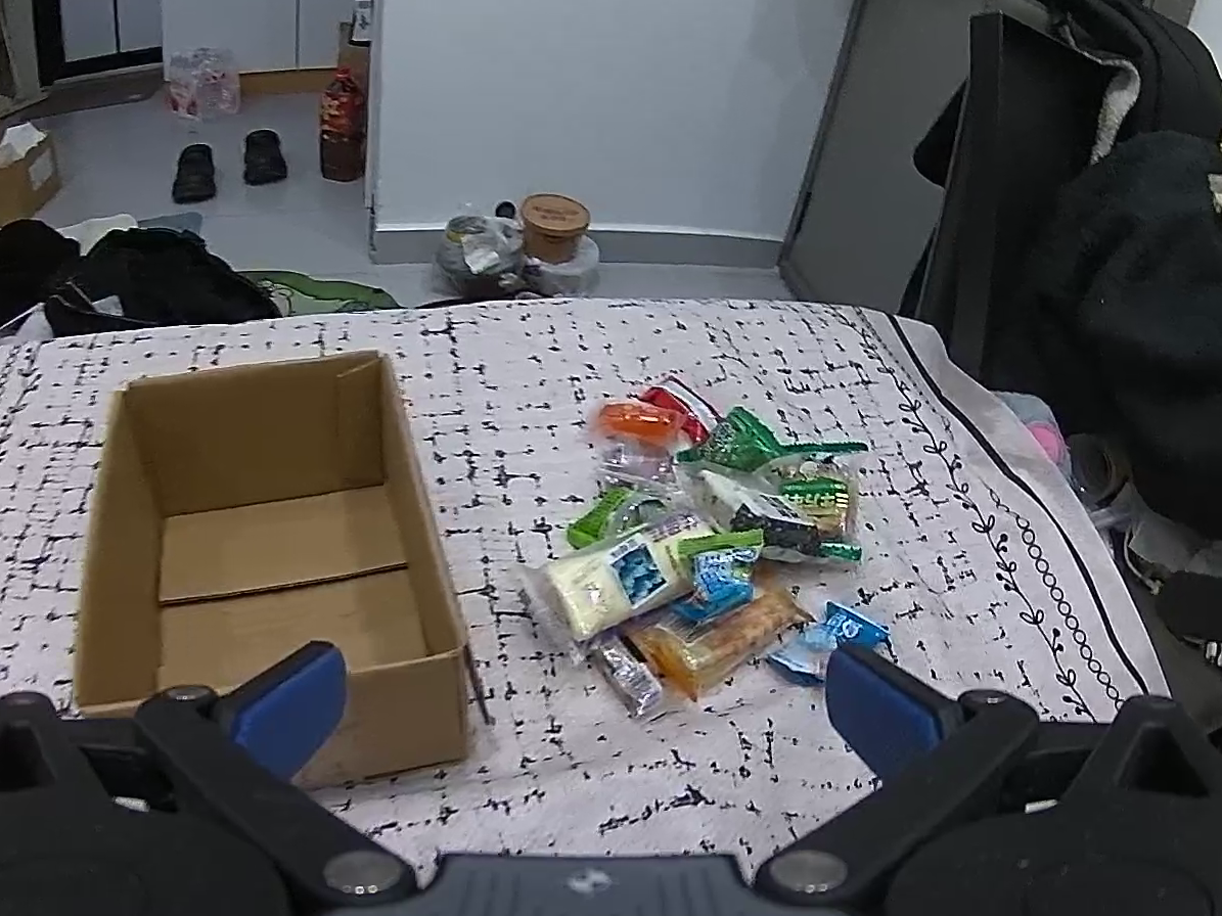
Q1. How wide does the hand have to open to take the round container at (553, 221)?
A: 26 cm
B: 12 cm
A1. B

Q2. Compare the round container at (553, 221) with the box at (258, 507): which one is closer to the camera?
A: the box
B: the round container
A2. A

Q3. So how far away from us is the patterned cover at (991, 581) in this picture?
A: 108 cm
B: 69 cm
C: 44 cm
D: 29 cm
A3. C

